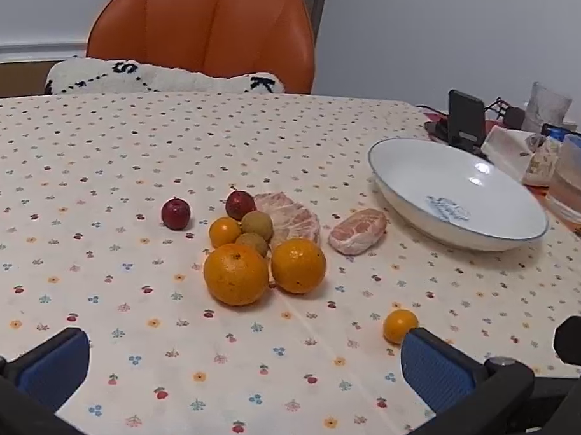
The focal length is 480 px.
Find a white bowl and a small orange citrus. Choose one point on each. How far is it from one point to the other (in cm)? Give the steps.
White bowl: pixel (451, 194), depth ≈ 50.0 cm
Small orange citrus: pixel (236, 275), depth ≈ 29.8 cm
Offset across the image ≈ 24.5 cm
Depth offset = 50.0 − 29.8 = 20.2 cm
Total distance = √(offset across the image² + depth offset²) = √(24.5² + 20.2²) = 31.8 cm
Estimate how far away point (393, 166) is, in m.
0.500
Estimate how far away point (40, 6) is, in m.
1.503
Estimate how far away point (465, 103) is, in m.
0.646
